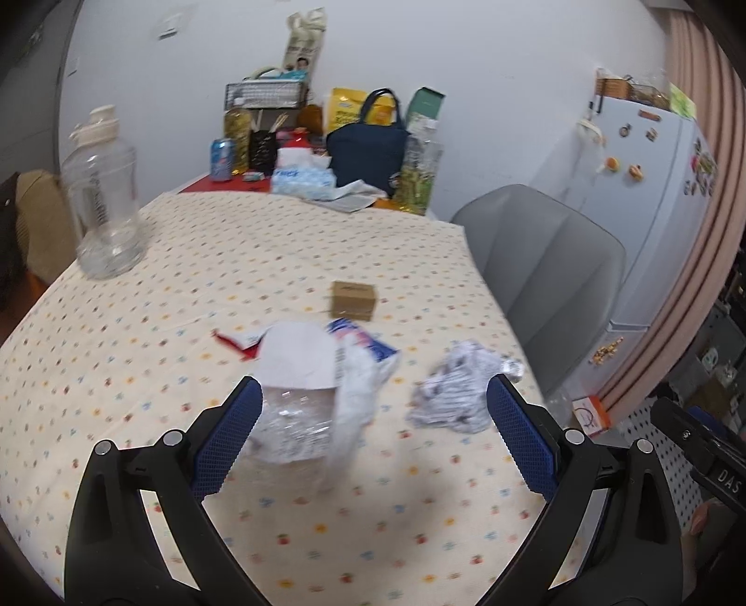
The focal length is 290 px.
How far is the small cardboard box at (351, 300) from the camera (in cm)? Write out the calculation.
Real span ≈ 4.8 cm
Endpoints: (329, 299), (376, 303)
Span in pixels = √((376 − 329)² + (303 − 299)²) = 47 px
Depth = focal length × real span ÷ span in pixels = 290 × 4.8 ÷ 47 = 29.6 cm
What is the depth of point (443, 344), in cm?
30.5
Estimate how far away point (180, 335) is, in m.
0.23
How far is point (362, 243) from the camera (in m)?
0.46
